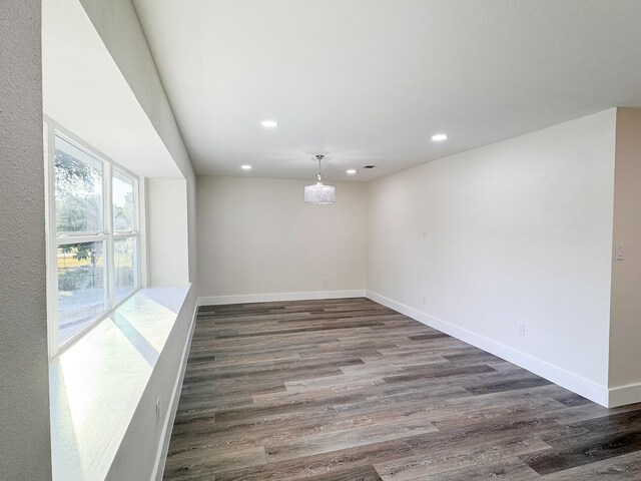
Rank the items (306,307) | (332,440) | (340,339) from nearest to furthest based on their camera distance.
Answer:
(332,440)
(340,339)
(306,307)

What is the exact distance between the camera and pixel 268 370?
3.32 m

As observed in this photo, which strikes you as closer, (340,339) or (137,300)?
(137,300)

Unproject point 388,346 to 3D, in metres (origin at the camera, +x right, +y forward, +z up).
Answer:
(0.81, 3.99, -1.26)

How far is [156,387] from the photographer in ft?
5.88

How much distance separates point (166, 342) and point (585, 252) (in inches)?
130

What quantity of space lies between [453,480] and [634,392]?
6.58 feet

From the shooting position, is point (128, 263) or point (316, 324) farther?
point (316, 324)

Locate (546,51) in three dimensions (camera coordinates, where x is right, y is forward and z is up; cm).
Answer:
(119, 176, 99)

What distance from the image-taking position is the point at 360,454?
208 centimetres

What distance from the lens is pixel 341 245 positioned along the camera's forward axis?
21.8ft

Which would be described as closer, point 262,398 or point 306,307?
point 262,398

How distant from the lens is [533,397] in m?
2.79

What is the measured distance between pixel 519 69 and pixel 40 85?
2270 millimetres

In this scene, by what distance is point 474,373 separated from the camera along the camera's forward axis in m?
3.24

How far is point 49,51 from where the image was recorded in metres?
1.07

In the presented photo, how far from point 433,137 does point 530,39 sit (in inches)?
70.0

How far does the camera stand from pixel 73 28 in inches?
37.8

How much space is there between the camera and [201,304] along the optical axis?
591cm

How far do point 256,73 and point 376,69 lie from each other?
706 mm

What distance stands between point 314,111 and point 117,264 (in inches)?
80.9

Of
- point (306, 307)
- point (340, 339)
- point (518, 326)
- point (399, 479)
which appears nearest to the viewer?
point (399, 479)

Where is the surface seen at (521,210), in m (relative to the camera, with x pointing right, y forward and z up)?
(2.01, 3.35, 0.30)
